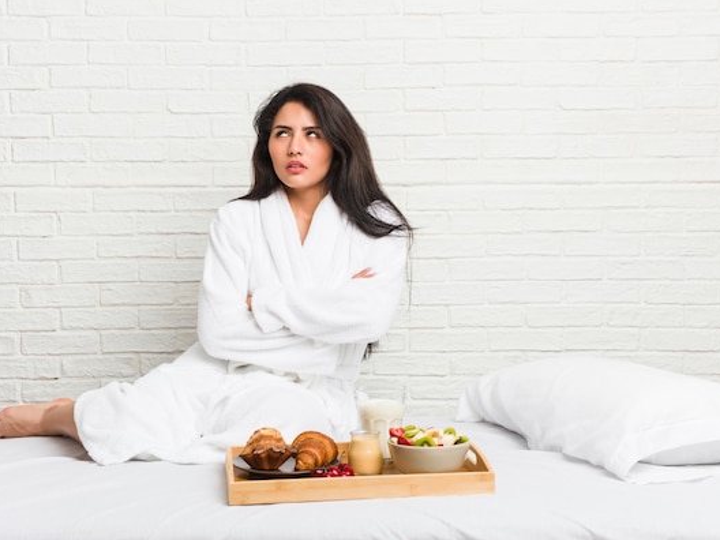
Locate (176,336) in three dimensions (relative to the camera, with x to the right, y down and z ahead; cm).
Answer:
(-65, 23, 342)

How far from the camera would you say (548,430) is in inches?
94.6

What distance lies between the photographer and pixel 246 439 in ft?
7.76

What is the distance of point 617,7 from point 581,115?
39cm

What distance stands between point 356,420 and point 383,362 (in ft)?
2.34

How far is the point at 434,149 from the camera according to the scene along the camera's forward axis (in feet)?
11.2

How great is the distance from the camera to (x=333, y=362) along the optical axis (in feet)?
8.98

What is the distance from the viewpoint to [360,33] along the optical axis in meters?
3.39

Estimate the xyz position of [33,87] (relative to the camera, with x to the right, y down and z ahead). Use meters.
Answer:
(-1.14, -0.63, 3.36)

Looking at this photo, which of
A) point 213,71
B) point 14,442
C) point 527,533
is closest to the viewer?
point 527,533

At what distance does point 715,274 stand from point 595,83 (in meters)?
0.80

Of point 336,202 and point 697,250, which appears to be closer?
point 336,202

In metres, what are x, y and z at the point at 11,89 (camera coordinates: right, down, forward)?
(-1.21, -0.63, 3.36)

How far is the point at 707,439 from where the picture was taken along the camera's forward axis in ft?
6.95

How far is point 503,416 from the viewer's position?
270 centimetres

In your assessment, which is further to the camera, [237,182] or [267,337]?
[237,182]

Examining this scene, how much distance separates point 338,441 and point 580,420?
0.64m

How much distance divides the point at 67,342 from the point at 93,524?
5.61ft

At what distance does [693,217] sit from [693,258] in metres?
0.14

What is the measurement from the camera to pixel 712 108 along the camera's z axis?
11.4 ft

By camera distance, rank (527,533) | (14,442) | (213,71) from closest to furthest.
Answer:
(527,533)
(14,442)
(213,71)

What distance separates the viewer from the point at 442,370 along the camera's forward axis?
3462 millimetres

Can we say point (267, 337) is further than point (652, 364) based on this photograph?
No
